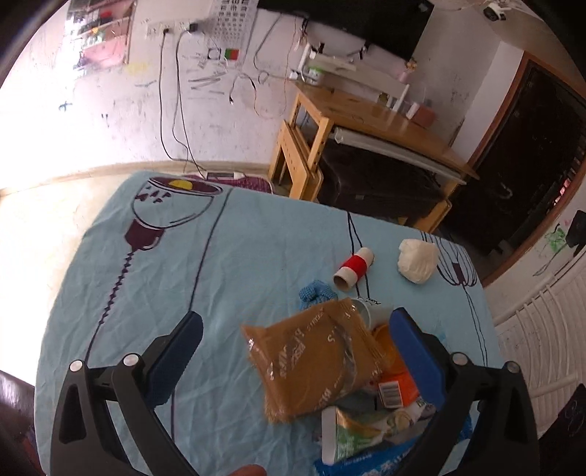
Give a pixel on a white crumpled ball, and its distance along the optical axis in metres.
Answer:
[418, 260], 0.238 metres

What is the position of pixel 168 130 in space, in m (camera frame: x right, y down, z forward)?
(-0.789, -0.747, 1.106)

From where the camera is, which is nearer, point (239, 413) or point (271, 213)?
point (239, 413)

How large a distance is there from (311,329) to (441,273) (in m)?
0.258

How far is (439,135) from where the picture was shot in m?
1.458

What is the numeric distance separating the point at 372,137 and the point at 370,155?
36.8cm

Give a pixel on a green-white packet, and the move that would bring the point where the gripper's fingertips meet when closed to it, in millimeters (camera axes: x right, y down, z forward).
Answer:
(352, 432), offset (35, 76, -31)

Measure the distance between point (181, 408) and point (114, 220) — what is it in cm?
20.2

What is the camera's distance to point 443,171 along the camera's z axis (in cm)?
96.3

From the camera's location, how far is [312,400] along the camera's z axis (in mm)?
109

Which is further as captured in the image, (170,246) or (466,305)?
(466,305)

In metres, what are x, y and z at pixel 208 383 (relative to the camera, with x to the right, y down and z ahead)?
(-0.063, 0.099, 0.136)

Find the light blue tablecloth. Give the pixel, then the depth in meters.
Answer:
(227,256), 0.209 meters

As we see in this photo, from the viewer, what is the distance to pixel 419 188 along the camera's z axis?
1107 mm

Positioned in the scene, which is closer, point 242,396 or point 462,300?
point 242,396

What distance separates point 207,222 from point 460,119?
87.94 inches

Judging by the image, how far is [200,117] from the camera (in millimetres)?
1111

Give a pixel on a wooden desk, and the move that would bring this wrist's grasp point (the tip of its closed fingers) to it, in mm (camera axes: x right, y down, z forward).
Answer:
(366, 117), offset (305, -590, 665)

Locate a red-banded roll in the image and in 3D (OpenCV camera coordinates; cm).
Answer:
[353,271], at (5.9, 2.2, 21.5)

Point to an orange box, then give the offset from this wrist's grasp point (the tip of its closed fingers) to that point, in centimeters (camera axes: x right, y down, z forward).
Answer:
(399, 388), offset (7.6, 6.5, -0.4)

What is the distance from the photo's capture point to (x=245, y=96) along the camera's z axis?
107.3 centimetres

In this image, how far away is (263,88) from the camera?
1.051 m

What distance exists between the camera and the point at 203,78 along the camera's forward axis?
3.025 ft
